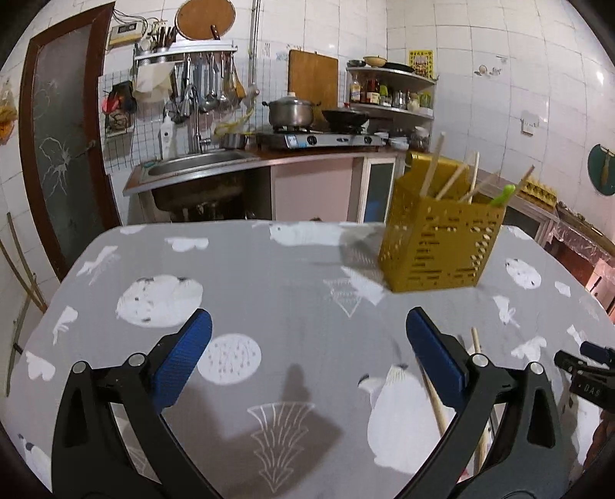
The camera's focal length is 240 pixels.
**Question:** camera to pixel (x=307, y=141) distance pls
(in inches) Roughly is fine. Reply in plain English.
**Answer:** Pixel (x=307, y=141) is at a depth of 42 in.

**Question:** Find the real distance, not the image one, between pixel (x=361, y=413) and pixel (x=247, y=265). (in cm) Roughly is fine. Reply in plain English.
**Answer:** Pixel (x=247, y=265) lies at a distance from pixel (x=361, y=413) of about 23 cm.

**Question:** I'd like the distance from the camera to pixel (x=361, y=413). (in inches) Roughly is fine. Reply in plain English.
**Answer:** In camera coordinates, pixel (x=361, y=413) has a depth of 6 in.

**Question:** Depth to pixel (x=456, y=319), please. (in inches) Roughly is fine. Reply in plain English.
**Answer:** The depth of pixel (x=456, y=319) is 9 in.

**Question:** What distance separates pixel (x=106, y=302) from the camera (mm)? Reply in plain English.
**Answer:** Looking through the camera, pixel (x=106, y=302) is about 219 mm away.

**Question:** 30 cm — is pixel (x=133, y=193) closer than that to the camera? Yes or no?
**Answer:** No

